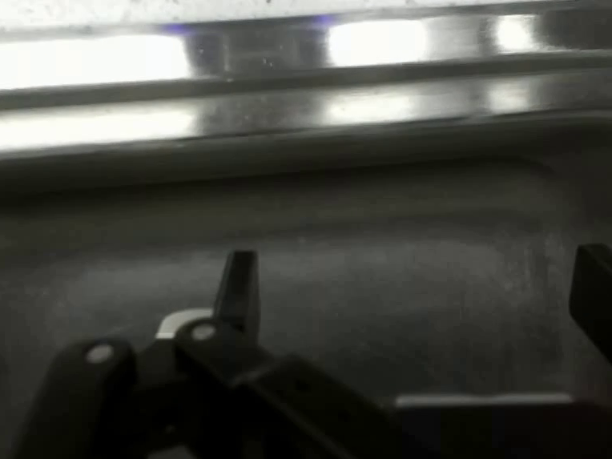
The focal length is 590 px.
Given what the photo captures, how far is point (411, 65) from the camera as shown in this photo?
0.20 m

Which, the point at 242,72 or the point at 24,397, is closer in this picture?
the point at 242,72

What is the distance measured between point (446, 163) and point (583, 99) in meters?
0.10

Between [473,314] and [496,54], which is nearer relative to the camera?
[496,54]

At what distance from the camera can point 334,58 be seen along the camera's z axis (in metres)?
0.19

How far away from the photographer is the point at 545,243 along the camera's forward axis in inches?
12.46

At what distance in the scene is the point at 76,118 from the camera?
19.1cm

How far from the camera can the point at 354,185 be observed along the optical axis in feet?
1.02

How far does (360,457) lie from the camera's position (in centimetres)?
7.7

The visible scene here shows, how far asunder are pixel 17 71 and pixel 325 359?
0.675ft

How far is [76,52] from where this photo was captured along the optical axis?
186 mm

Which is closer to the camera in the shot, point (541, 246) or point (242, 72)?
point (242, 72)

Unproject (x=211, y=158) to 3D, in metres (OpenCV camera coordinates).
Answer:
(-0.036, -0.027, 0.225)

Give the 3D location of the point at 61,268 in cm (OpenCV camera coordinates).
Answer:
(-12.1, 1.9, 29.1)

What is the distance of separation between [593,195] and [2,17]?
0.855 ft

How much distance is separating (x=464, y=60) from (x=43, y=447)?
171 millimetres

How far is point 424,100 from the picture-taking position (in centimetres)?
20.4

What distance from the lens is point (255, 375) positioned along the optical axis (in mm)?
97

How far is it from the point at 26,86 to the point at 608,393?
30.2 centimetres

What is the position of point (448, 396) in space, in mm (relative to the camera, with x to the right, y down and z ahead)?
(78, 92, 327)

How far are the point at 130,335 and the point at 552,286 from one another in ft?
0.74
